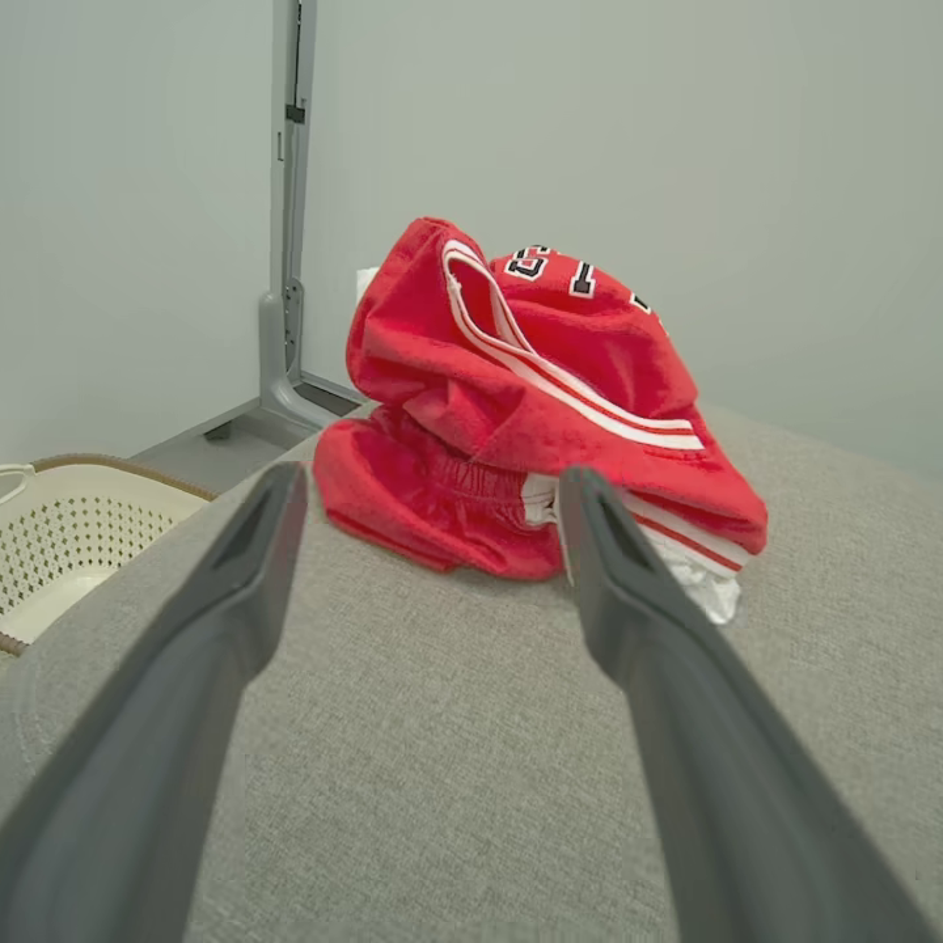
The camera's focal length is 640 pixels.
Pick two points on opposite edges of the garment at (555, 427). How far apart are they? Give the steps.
True size ≈ 20.0 cm
Endpoints: (348, 369), (745, 480)
Size in the image = √((745 − 348)² + (480 − 369)²) = 412 px
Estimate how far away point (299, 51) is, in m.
0.865
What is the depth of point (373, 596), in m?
0.286
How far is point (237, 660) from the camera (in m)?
0.078
